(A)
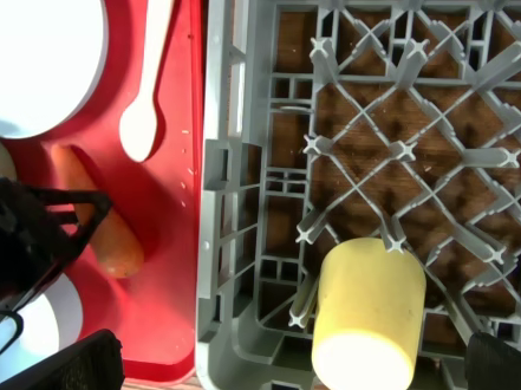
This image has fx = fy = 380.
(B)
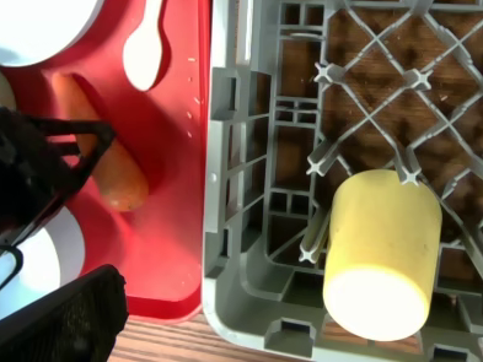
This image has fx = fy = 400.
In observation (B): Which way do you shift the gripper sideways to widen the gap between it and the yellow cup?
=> Left.
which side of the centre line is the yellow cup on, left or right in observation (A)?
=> Right.
